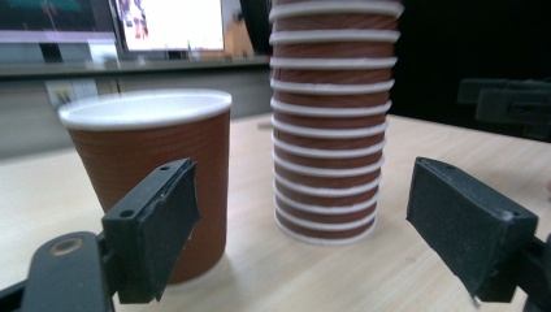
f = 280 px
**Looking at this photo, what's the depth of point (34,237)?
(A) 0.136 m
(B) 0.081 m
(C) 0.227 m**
C

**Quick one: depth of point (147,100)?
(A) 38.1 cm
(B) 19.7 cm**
B

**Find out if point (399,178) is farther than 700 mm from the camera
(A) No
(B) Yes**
A

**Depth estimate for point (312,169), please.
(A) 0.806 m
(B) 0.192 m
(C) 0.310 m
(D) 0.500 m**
B

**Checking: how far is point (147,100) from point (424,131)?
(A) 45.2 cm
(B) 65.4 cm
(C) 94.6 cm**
A

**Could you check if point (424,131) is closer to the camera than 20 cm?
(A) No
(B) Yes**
A

